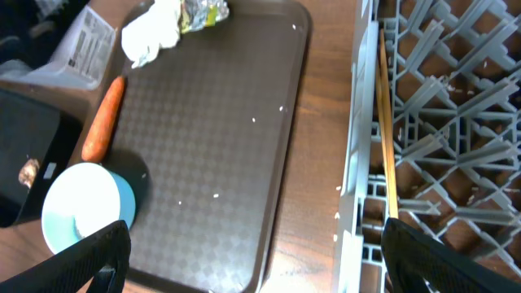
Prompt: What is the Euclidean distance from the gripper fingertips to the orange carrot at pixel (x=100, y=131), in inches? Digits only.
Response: 14.5

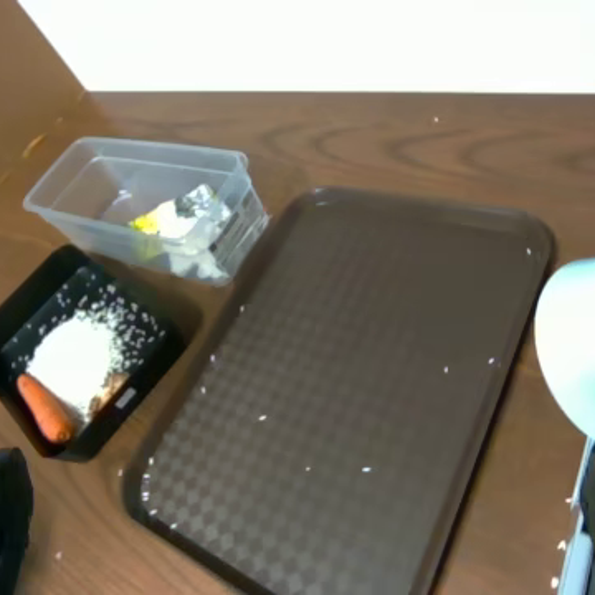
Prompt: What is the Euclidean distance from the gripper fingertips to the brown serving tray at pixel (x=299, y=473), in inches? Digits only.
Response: 15.2

